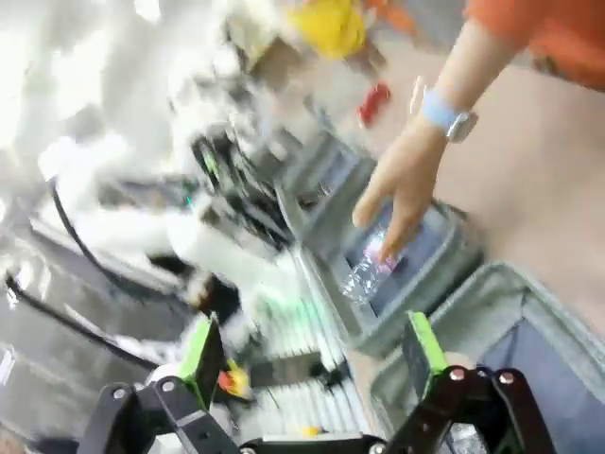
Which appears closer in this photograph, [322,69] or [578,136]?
[578,136]

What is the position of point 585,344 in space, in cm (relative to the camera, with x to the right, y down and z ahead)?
(24.0, 9.4, 21.0)

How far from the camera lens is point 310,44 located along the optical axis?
241.0 centimetres

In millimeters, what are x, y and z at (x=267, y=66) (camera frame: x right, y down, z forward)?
(-265, -1230, 2318)

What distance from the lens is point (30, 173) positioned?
292.2 centimetres

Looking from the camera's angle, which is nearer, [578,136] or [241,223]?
[578,136]

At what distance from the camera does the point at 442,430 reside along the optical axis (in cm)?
7.2

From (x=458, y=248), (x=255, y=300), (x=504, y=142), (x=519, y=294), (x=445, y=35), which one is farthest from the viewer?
(x=445, y=35)

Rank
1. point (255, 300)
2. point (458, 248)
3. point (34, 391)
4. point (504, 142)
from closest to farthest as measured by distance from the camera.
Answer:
1. point (458, 248)
2. point (504, 142)
3. point (255, 300)
4. point (34, 391)

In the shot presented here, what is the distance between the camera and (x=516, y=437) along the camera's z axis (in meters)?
0.066

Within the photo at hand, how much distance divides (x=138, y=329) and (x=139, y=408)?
12.993ft

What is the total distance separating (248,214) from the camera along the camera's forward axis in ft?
8.239

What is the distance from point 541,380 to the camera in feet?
0.889

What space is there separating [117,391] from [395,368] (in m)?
0.342

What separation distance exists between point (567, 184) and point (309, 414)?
69.0 centimetres

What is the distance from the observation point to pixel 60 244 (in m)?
3.083

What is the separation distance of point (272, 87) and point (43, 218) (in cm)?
276.8

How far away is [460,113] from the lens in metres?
0.315

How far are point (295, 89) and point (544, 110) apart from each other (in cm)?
186.3

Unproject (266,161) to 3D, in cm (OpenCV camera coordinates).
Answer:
(-27.2, -53.3, 247.8)

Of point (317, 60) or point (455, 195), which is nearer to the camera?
point (455, 195)

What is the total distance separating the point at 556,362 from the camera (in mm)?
266

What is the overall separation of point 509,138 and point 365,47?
2.026 m
